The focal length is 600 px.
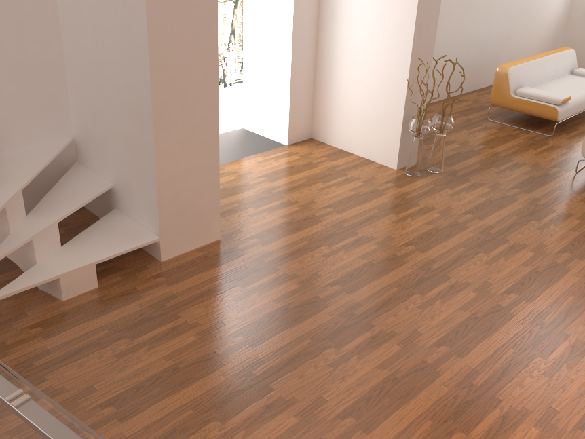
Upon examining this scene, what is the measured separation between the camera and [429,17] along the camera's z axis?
5.18 m

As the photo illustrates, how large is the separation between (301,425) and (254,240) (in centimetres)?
177

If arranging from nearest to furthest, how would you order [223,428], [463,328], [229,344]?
[223,428] < [229,344] < [463,328]

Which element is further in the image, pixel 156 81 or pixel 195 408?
pixel 156 81

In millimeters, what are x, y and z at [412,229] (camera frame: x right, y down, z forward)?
(916, 77, 4612)

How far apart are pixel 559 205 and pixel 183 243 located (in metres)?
3.19

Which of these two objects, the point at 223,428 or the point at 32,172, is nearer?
the point at 223,428

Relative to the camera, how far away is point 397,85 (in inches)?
212

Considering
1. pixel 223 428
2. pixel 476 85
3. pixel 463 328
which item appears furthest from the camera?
pixel 476 85

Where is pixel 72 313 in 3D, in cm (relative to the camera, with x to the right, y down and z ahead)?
(-127, 54, 349)

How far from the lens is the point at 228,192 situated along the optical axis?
16.6ft

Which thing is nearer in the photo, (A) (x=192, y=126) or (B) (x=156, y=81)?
(B) (x=156, y=81)

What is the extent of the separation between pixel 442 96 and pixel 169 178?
513cm

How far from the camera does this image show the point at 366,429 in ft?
9.21

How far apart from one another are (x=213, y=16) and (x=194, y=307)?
5.77 feet

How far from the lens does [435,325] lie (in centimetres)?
355

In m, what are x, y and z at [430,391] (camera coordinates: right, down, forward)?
(0.70, 0.86, 3.05)

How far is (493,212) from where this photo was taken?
16.3 ft

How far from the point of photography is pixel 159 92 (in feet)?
11.7

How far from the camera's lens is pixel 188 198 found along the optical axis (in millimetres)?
4000

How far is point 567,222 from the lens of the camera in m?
4.83

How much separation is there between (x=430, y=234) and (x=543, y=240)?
85 centimetres

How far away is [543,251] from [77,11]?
11.9 feet
